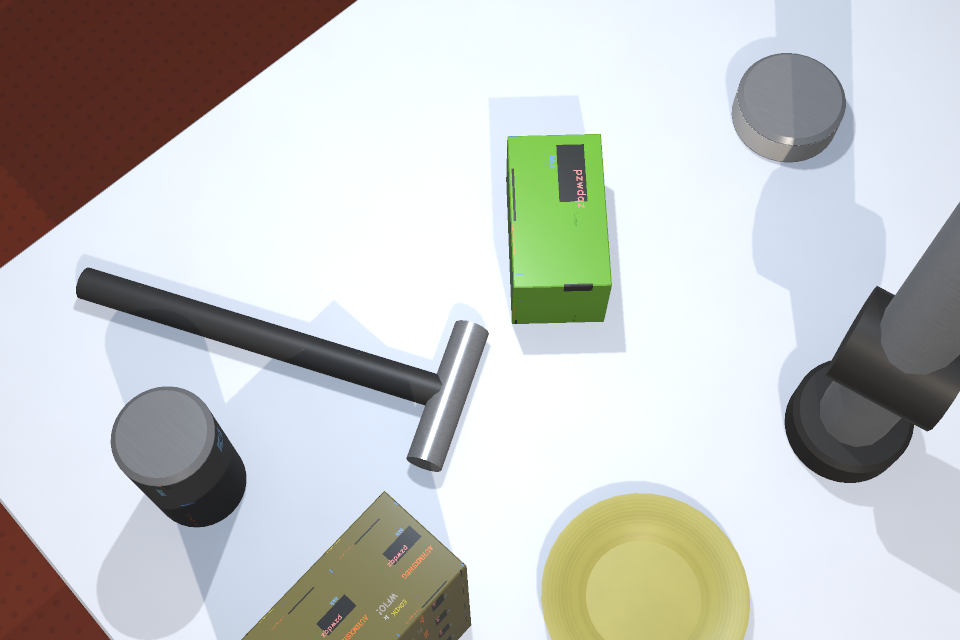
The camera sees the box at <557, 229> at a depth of 907 millimeters.
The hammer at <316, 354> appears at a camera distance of 918 millimeters.
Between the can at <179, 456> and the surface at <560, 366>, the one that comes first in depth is the can at <179, 456>.
